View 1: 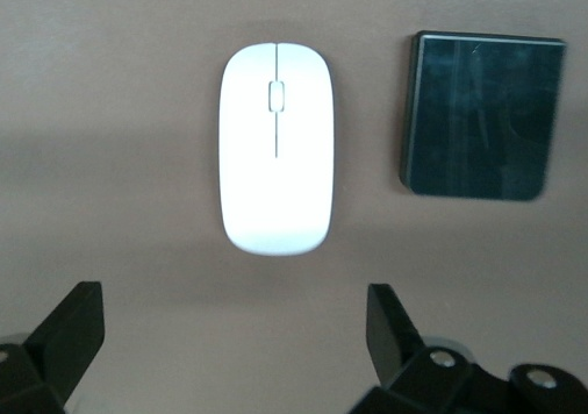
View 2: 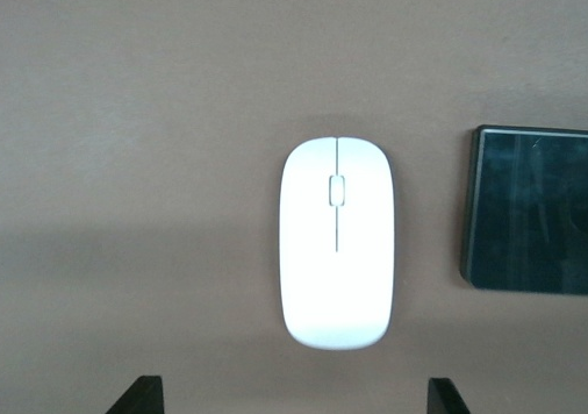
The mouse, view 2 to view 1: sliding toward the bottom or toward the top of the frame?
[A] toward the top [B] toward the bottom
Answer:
A
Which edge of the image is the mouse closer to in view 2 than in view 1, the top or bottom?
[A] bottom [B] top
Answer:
A
